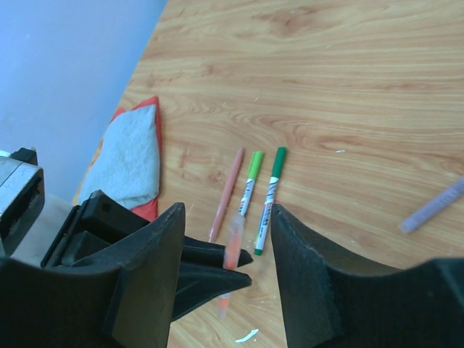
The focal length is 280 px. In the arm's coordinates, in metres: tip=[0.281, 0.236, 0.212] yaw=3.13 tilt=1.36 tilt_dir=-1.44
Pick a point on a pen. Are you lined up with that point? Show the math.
Pen: at (280, 154)
Going straight down, the gripper lands at: (328, 259)
Error right in the picture ≈ -0.038 m
Error up in the picture ≈ 0.135 m
Picture right, in the arm's axes = (cos(yaw), sin(yaw)) = (cos(3.13), sin(3.13)) = (-1.000, 0.012)
Picture up, in the arm's axes = (-sin(yaw), cos(yaw)) = (-0.012, -1.000)
Move = error right * picture right + error up * picture up = -0.038 * (-1.000, 0.012) + 0.135 * (-0.012, -1.000) = (0.036, -0.135) m
Target = tip + move = (0.281, 0.236) + (0.036, -0.135) = (0.317, 0.101) m
Distance to move = sqrt(0.036^2 + (-0.135)^2) = 0.140 m
Lined up (within 0.02 m)? 0.140 >= 0.02, so no
